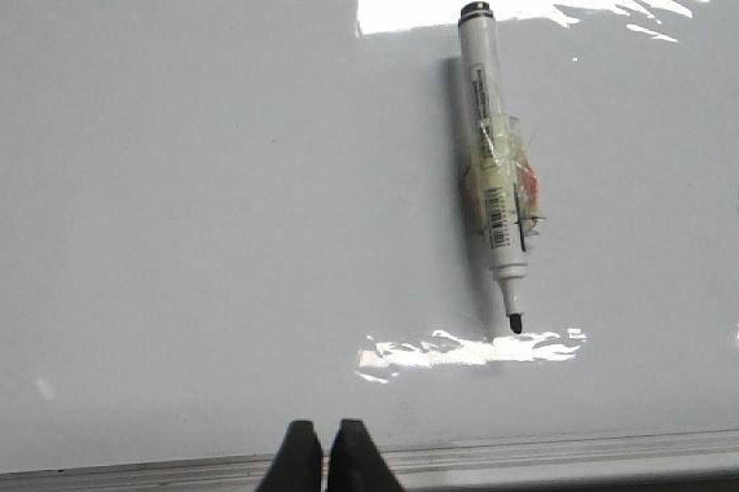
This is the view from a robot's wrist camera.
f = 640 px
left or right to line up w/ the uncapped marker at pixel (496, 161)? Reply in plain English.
Compared with the jaws, the uncapped marker at pixel (496, 161) is off to the right.

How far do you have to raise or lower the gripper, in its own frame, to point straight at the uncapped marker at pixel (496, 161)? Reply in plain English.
The gripper's vertical error to the uncapped marker at pixel (496, 161), expressed in its own frame, is 0.029 meters up.

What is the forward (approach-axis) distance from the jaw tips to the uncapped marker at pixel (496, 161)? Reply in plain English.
Looking down the gripper's axis, the fingertips are behind the uncapped marker at pixel (496, 161) by 0.154 meters.

